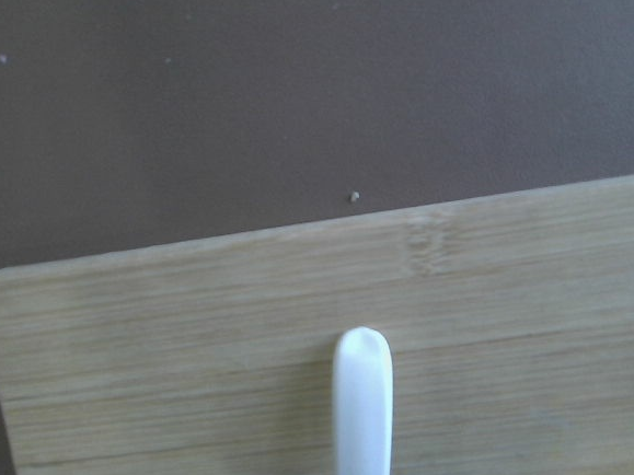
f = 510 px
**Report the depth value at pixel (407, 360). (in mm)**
154 mm

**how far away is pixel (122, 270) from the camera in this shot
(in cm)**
15.6 cm

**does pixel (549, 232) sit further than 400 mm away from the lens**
No

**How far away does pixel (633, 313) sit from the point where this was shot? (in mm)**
148 mm

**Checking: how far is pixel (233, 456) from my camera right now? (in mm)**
161 mm

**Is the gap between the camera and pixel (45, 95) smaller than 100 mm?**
No

